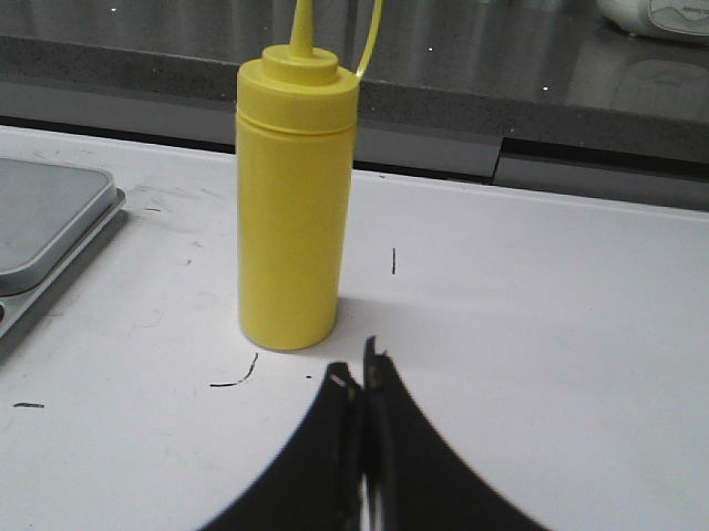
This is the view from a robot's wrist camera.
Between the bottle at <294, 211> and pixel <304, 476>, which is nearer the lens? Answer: Pixel <304, 476>
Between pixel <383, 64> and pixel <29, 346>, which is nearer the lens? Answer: Pixel <29, 346>
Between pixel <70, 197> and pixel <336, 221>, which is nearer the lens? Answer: Pixel <336, 221>
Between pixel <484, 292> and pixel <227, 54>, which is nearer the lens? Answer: Pixel <484, 292>
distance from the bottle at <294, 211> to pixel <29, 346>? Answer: Around 18.0 cm
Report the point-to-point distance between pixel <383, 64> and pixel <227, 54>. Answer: Around 16.0 cm
